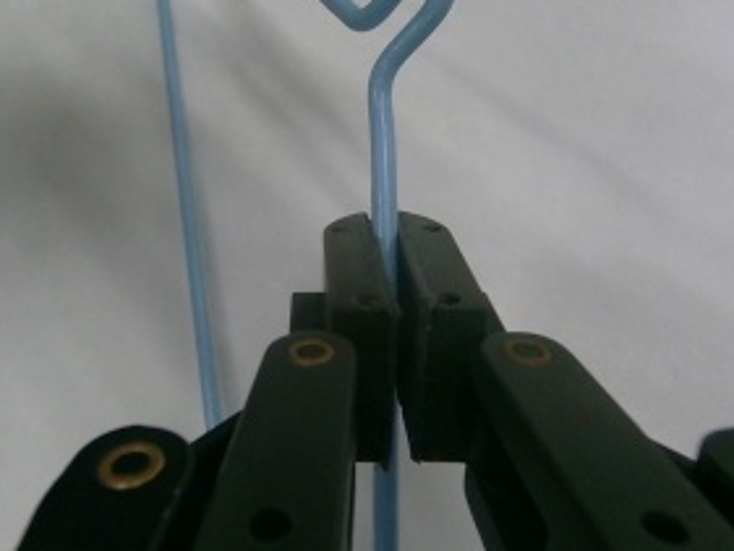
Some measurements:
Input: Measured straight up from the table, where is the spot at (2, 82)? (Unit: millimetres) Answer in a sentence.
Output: It's 0 mm up.
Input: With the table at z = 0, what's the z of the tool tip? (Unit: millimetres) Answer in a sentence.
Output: The drop is 49 mm.
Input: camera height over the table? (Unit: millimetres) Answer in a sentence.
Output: The camera is at 156 mm.
